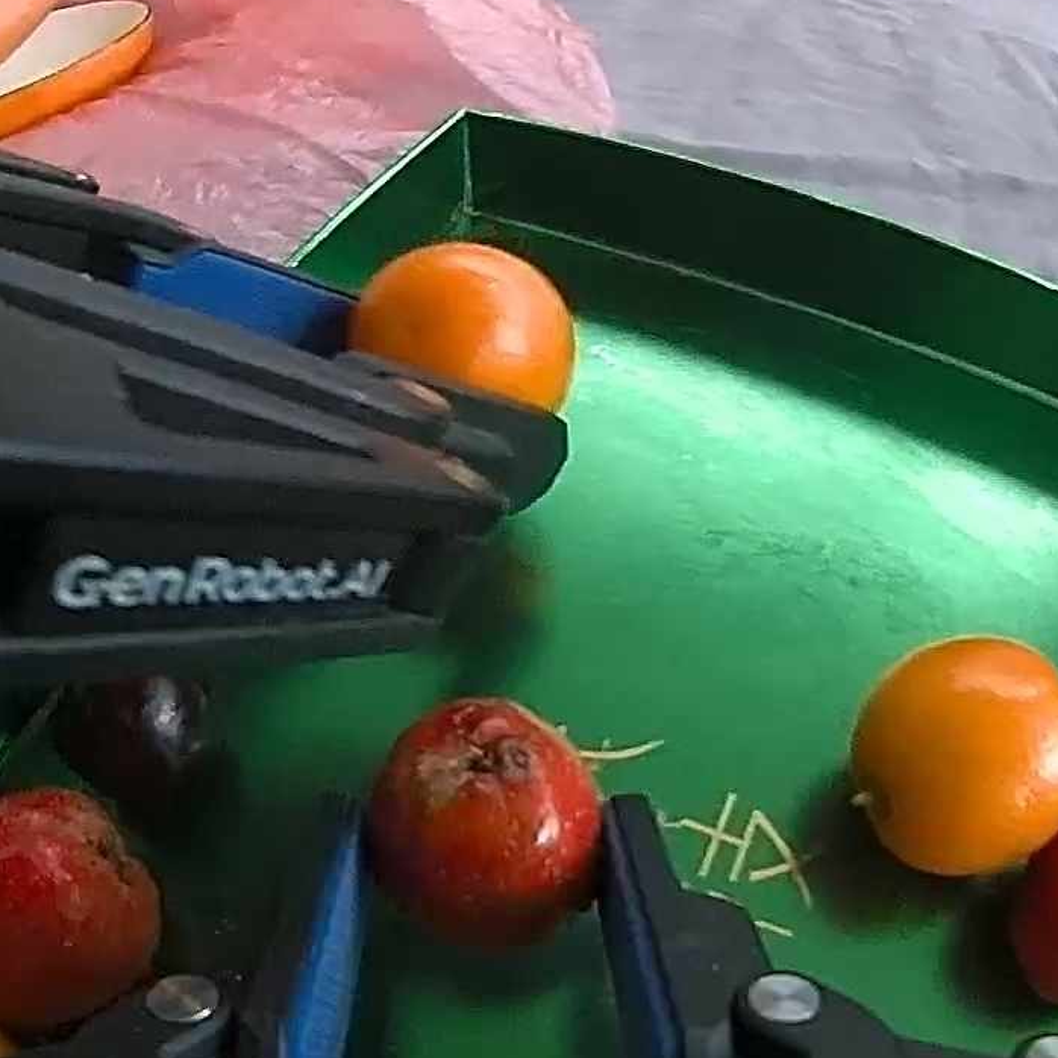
From this photo, how wide is the red apple at pixel (485, 817)?
31 millimeters.
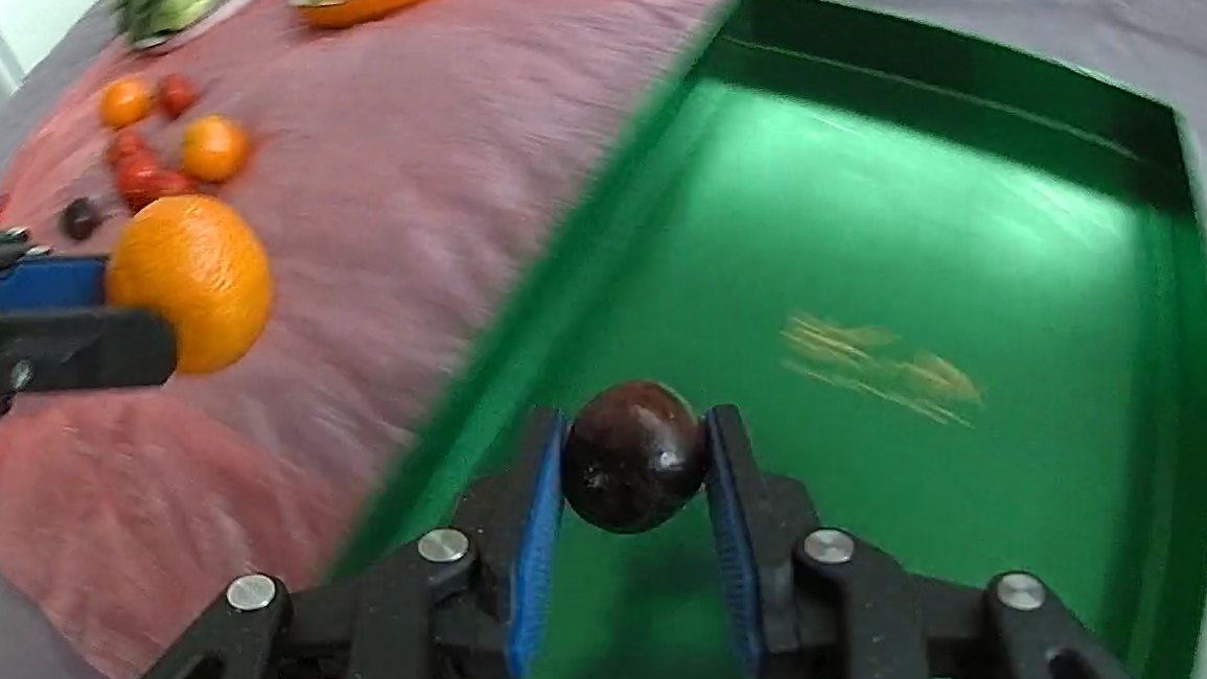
From this photo, how wide is the dark plum at pixel (634, 468)?
25 millimeters.
